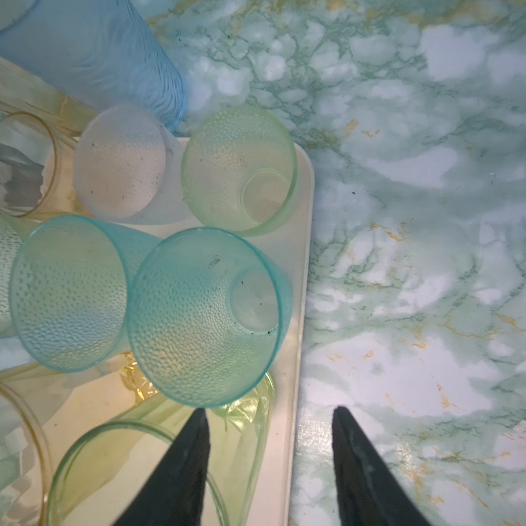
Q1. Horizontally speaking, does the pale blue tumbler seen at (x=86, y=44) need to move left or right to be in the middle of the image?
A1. right

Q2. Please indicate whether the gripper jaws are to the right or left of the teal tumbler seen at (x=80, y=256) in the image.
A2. right

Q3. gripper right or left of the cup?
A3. right

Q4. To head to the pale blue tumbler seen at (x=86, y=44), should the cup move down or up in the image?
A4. up

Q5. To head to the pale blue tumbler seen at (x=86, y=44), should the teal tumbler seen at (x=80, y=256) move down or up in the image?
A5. up

